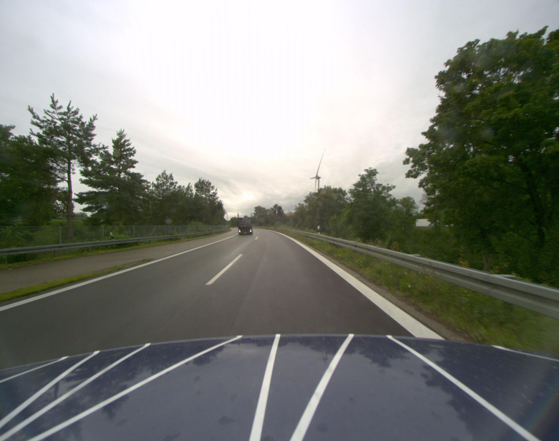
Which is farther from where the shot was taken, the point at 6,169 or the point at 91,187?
the point at 91,187

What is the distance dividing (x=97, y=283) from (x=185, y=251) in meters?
8.04

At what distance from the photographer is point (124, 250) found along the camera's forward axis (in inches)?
619

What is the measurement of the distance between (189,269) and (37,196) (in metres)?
15.5

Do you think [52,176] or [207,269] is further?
[52,176]

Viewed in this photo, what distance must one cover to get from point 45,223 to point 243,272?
15.4 meters

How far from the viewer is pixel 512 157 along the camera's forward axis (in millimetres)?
7186

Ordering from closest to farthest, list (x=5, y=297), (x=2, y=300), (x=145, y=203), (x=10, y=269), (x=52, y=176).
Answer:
1. (x=2, y=300)
2. (x=5, y=297)
3. (x=10, y=269)
4. (x=52, y=176)
5. (x=145, y=203)

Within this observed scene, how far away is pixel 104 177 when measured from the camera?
20.5 meters

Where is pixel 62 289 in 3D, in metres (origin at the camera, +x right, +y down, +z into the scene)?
(-6.44, 2.08, 6.37)

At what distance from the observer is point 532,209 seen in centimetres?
773

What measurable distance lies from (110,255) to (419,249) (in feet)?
131

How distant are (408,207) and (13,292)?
236ft

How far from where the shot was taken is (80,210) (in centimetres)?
2099

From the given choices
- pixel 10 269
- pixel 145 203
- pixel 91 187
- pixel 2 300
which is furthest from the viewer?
pixel 145 203

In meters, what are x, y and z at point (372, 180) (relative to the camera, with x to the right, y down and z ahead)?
(12.86, -5.56, 30.30)

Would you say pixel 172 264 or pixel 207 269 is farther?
pixel 172 264

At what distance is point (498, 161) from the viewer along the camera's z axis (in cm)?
658

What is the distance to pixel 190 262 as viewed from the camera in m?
10.2

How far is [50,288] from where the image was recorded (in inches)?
249

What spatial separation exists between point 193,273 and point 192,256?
5.00 m

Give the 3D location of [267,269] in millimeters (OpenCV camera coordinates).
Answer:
(-451, 1846, 8054)

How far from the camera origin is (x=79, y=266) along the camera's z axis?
10.2 metres
